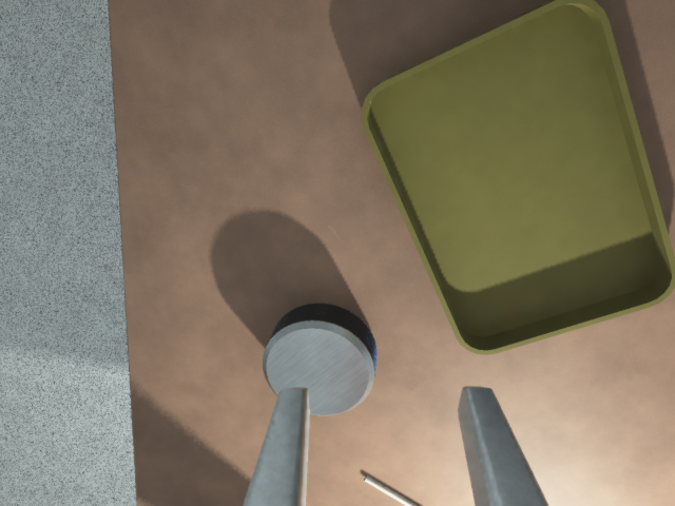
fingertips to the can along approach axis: 173 millimeters.
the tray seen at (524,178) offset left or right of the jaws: 111 millimeters to the right.
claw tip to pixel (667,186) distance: 302 millimeters.
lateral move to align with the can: 23 millimeters to the left.
